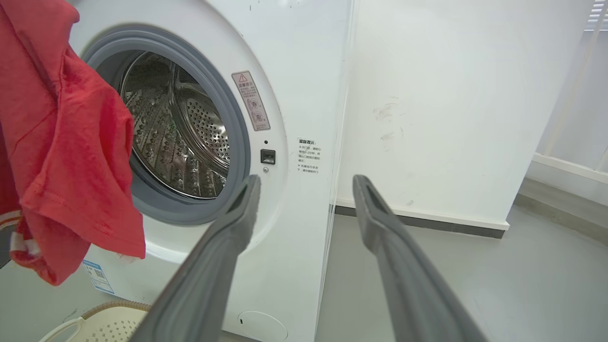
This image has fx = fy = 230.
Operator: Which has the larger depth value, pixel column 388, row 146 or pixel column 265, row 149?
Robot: pixel column 388, row 146
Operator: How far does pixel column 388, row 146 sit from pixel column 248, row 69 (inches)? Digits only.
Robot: 27.5
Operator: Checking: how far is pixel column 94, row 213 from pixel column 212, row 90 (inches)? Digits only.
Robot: 8.0
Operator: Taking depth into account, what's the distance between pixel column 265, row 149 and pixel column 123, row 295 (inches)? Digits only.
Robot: 23.5
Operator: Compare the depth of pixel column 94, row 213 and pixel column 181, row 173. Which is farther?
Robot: pixel column 181, row 173
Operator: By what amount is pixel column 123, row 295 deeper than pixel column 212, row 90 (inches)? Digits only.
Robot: 10.3
